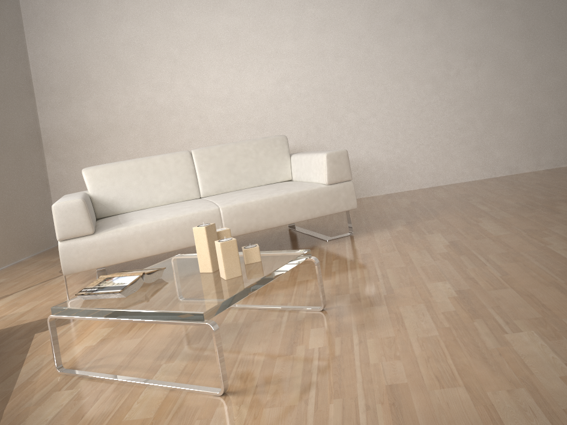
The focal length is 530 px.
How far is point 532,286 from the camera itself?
209 centimetres

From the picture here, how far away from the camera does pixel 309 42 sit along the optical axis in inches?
195

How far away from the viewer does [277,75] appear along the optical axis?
505cm

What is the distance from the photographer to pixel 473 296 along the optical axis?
2100mm

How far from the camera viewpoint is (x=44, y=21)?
519 cm

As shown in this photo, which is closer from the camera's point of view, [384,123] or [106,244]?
[106,244]

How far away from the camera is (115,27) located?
5127 millimetres

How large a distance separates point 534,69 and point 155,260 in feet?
12.5

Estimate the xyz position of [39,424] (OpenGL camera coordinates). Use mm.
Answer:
(-730, -626, -1708)

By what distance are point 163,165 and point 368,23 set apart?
2.55 meters

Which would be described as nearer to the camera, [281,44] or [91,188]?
[91,188]

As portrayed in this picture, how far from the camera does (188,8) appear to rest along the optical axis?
502cm

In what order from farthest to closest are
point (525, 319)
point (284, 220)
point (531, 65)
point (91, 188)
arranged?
1. point (531, 65)
2. point (91, 188)
3. point (284, 220)
4. point (525, 319)

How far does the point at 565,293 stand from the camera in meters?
1.97

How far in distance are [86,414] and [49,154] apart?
4.29 m

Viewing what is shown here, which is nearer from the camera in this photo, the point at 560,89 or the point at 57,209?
the point at 57,209

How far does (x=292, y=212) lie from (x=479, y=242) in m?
1.08

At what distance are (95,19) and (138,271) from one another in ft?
12.8

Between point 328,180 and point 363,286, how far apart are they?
1019 millimetres

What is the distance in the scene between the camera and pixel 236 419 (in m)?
1.52

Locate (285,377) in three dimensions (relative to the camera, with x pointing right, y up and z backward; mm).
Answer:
(7, -500, -1714)

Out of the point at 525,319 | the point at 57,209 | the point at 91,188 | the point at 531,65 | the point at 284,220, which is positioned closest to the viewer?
the point at 525,319

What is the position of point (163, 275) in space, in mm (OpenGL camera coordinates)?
(-487, -252, -2214)
